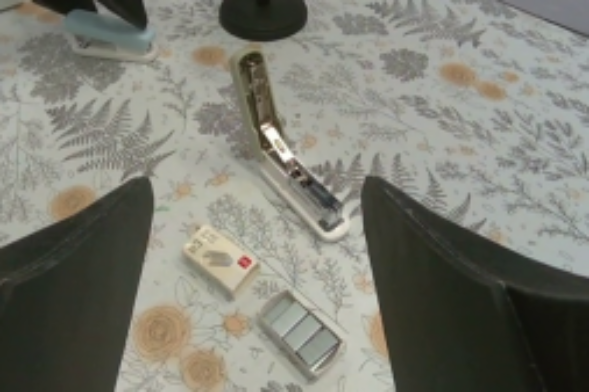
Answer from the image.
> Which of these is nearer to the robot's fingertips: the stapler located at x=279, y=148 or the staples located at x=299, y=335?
staples
